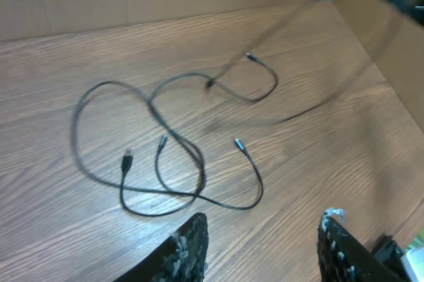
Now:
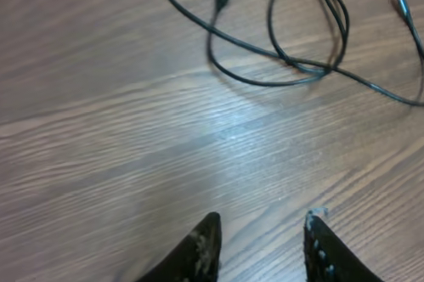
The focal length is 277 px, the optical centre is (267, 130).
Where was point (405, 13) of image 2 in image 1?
[242, 149]
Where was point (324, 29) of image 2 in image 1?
[193, 167]
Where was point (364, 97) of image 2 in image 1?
[223, 204]
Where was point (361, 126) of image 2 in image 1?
[222, 222]
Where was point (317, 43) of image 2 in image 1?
[190, 177]
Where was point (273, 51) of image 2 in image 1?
[161, 188]
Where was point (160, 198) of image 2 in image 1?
out of view
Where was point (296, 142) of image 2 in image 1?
hidden
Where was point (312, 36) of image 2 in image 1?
[187, 173]
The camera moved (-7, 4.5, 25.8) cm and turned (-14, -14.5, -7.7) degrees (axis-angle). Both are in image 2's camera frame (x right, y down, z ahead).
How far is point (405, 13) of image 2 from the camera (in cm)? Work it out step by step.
Match in image 1: (242, 149)
Lens distortion: small
Corrected for the turn = (242, 149) rotated by (14, 14.5, 7.7) degrees = (315, 82)
Shift in x = 315 - 405 = -90 px
Pixels from centre = 315 - 267 = 48 px
Depth = (focal length * move right - pixels from centre * move ahead) / shift = (277 * (-7) - 48 * 25.8) / (-90) = (-1939 - 1238.4) / (-90) = -3177.4 / (-90) = 35.3 cm
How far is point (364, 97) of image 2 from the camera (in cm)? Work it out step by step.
Match in image 1: (223, 204)
Lens distortion: small
Corrected for the turn = (223, 204) rotated by (14, 14.5, 7.7) degrees = (289, 132)
Shift in x = 289 - 364 = -75 px
Pixels from centre = 289 - 267 = 22 px
Depth = (focal length * move right - pixels from centre * move ahead) / shift = (277 * (-7) - 22 * 25.8) / (-75) = (-1939 - 567.6) / (-75) = -2506.6 / (-75) = 33.4 cm
